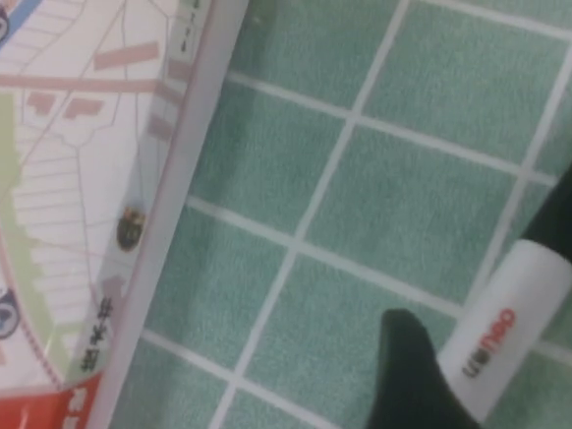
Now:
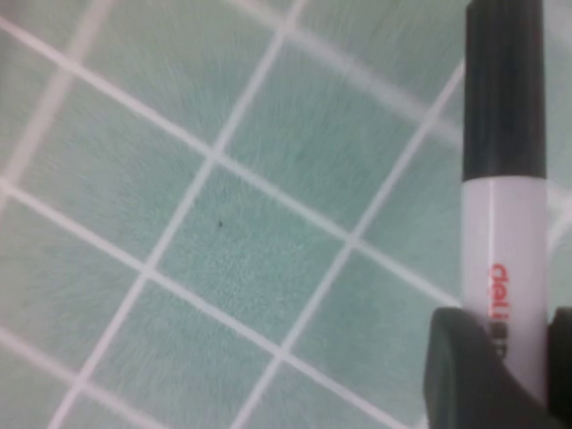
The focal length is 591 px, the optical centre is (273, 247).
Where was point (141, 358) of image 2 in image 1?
out of view
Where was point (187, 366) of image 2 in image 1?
out of view
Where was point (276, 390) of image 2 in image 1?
out of view
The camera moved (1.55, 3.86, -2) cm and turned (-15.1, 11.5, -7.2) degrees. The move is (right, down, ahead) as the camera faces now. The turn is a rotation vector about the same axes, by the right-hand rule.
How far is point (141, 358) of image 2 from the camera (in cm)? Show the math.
In image 1: out of view, so can't triangulate
Estimated depth ≈ 19.0 cm
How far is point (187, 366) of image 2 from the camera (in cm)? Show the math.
In image 1: out of view, so can't triangulate
Estimated depth ≈ 19.0 cm
